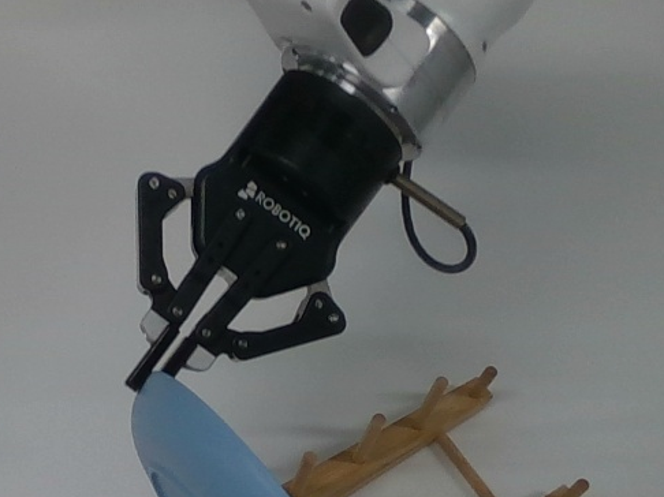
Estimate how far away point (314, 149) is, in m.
0.585
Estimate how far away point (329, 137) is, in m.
0.586
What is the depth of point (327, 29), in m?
0.571
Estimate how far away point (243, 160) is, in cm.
60.8
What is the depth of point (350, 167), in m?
0.590
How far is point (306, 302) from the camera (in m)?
0.613
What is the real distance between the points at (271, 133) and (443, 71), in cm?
9.0
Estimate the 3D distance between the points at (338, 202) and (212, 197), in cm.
6.2
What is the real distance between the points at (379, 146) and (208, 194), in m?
0.087
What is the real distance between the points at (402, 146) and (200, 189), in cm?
11.3
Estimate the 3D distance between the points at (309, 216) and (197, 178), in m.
0.059
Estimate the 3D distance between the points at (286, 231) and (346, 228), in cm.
3.0
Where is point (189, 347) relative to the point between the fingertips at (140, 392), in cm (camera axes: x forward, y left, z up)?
-0.7, -2.4, 2.2
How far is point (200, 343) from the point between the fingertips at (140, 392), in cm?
3.9
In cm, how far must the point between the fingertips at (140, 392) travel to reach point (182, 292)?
5.4
